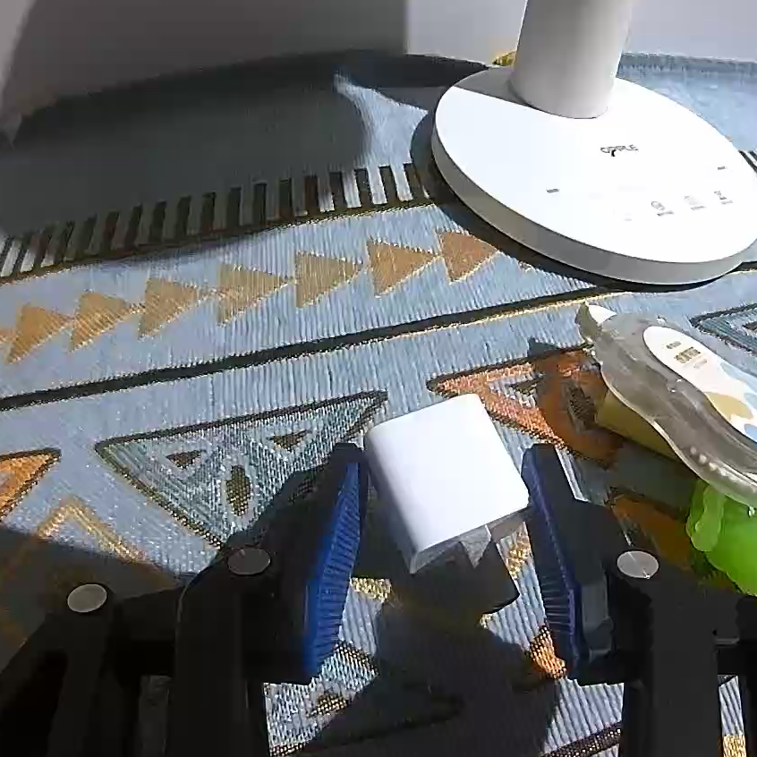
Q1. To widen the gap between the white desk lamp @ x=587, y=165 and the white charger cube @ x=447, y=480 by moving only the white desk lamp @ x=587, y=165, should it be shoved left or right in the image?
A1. Right

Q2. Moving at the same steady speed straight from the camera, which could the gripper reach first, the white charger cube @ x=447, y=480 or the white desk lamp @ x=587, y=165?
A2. The white charger cube

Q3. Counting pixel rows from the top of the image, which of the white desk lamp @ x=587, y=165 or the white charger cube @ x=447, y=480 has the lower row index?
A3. The white desk lamp

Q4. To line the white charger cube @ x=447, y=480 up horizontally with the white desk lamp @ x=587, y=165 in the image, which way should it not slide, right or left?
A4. Left

